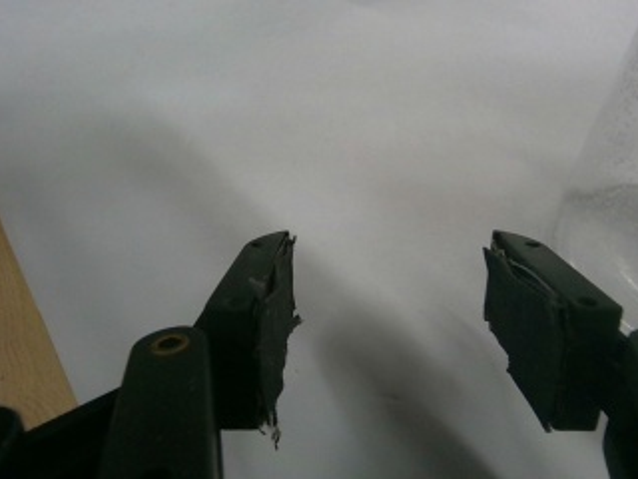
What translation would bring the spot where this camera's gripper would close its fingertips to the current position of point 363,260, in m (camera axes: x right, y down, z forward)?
(-0.003, 0.000, 0.027)

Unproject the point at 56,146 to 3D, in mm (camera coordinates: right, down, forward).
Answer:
(-111, -40, 193)

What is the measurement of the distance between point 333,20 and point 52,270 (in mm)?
187

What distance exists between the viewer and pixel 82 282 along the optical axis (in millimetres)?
146

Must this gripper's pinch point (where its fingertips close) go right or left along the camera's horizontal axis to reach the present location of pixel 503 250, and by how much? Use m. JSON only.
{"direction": "right", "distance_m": 0.019}

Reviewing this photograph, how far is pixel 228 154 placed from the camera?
178 millimetres

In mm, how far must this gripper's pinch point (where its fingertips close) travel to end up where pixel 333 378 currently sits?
34

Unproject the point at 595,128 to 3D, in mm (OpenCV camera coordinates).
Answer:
(112, -45, 165)

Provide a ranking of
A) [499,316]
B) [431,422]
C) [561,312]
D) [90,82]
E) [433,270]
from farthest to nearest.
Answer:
1. [90,82]
2. [433,270]
3. [431,422]
4. [499,316]
5. [561,312]

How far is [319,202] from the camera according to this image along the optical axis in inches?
6.15

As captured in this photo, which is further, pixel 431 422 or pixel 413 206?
pixel 413 206

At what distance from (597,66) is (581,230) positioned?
0.345ft

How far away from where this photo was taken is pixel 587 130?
0.541 ft

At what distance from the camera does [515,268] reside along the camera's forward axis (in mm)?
80

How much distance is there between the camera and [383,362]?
11.7cm

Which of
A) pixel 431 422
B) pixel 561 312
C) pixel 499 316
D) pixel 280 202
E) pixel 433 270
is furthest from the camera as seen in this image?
pixel 280 202

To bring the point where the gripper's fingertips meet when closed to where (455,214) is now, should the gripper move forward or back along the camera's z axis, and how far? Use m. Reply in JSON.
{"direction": "forward", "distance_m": 0.035}

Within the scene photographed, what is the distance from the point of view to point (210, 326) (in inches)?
2.84

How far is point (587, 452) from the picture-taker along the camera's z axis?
0.10m

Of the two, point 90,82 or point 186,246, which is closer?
point 186,246

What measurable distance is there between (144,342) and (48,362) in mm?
82

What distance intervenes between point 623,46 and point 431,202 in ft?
0.47

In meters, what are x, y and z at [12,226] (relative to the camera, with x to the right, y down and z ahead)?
(-0.110, -0.005, 0.165)

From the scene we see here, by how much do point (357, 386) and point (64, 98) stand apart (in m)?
0.20

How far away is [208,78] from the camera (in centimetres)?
21.5

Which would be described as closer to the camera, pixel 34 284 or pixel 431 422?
pixel 431 422

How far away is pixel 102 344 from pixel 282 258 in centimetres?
7.3
